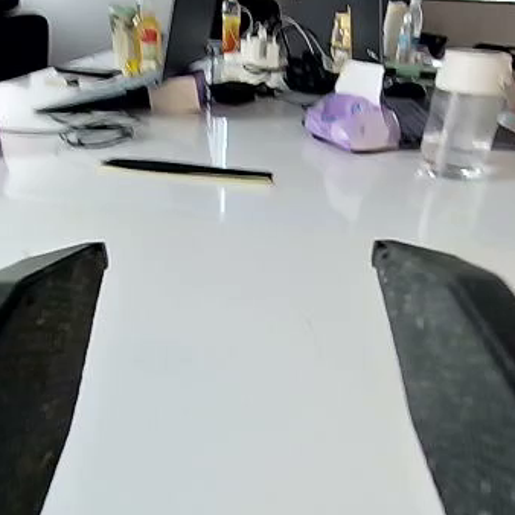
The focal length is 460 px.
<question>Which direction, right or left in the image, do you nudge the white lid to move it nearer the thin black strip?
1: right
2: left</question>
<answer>2: left</answer>
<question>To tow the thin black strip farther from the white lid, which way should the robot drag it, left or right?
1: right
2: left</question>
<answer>2: left</answer>
